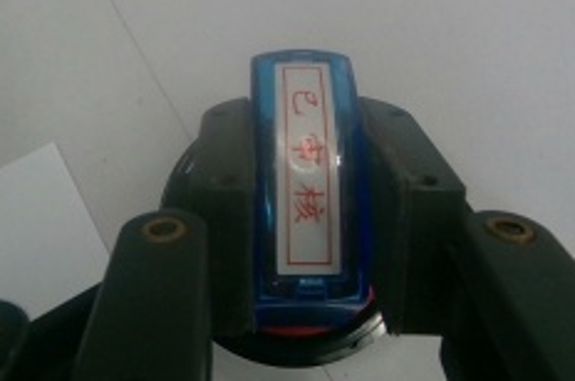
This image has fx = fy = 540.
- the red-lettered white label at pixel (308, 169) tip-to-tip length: 3 centimetres
